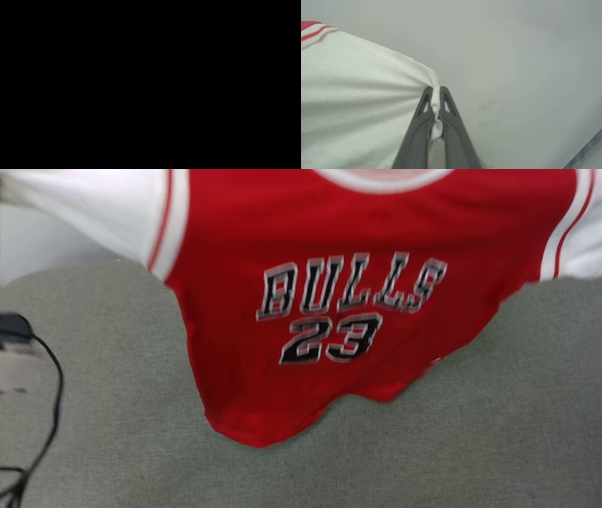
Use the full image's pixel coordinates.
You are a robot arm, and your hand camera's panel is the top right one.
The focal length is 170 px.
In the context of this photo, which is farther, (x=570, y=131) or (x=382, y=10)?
(x=570, y=131)

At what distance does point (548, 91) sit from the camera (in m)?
0.659

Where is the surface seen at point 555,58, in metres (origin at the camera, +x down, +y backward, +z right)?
(-0.090, -0.598, 0.360)

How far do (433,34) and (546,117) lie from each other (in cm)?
57.6

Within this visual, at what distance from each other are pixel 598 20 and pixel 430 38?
1.780 ft

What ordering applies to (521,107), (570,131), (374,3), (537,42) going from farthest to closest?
(570,131), (521,107), (537,42), (374,3)

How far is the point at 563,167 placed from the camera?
0.876 meters

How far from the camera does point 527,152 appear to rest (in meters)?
0.809

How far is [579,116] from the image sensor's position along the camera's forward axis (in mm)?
723

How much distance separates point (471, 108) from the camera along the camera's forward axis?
0.676 meters

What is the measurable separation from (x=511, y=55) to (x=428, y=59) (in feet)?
0.943

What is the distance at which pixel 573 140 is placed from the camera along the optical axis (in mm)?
788

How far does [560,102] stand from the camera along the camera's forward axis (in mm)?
685

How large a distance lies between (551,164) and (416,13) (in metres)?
0.943

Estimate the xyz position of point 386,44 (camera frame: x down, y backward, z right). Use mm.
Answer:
(-138, -536, -221)

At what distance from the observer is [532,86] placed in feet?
2.112

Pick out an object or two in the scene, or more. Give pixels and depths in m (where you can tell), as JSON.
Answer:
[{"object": "garment", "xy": [348, 97]}, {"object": "grey strip", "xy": [599, 137], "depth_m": 0.768}]

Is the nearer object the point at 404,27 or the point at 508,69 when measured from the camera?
the point at 404,27
